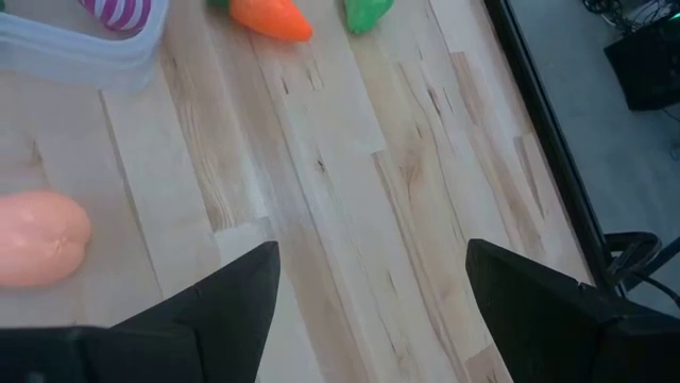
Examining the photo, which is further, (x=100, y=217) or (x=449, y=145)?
(x=449, y=145)

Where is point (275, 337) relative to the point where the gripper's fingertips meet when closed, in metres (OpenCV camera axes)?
(-0.060, 0.089, 0.150)

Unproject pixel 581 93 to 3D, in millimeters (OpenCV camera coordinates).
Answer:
(1504, -632, 2132)

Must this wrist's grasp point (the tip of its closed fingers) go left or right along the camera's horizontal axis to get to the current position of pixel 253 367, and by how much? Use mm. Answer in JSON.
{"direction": "left", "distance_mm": 32}

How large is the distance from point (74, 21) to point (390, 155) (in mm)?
272

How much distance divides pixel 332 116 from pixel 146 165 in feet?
0.522

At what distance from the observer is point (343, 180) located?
0.311m

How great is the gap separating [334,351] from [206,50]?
0.266m

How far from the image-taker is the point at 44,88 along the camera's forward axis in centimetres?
23.2

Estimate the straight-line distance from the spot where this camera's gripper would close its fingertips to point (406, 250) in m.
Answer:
0.221

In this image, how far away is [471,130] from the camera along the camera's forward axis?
39.0 cm

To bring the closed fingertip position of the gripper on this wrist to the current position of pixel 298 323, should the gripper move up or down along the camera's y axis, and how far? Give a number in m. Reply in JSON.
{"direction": "down", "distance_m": 0.082}

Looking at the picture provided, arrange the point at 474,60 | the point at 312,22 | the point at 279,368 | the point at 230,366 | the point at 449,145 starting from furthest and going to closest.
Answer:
the point at 474,60
the point at 449,145
the point at 312,22
the point at 279,368
the point at 230,366

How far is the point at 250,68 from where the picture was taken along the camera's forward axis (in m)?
0.296

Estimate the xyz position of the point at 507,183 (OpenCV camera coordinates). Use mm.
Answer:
(192, -12, 396)

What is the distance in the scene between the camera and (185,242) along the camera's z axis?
248 millimetres

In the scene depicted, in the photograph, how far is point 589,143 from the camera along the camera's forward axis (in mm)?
2047

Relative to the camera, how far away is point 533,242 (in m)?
0.394

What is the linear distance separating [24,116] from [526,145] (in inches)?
18.93

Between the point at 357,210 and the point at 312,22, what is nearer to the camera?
the point at 357,210

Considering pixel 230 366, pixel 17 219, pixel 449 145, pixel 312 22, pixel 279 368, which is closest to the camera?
pixel 230 366

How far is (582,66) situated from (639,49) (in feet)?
1.328

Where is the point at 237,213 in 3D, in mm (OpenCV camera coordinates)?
(-80, 15, 267)

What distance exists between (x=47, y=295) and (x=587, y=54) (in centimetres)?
289.6

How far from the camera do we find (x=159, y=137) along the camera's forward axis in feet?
0.838

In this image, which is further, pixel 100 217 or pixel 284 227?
pixel 284 227

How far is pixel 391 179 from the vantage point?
33.2 cm
